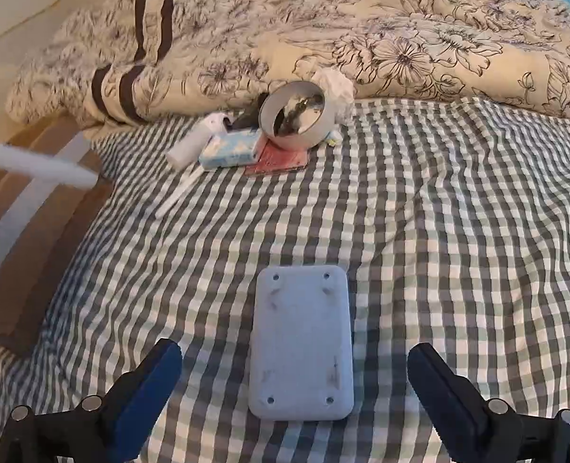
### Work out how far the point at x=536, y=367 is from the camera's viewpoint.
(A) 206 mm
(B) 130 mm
B

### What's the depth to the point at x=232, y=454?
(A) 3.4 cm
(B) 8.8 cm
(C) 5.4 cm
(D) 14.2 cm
D

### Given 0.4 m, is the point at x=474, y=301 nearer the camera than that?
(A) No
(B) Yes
B

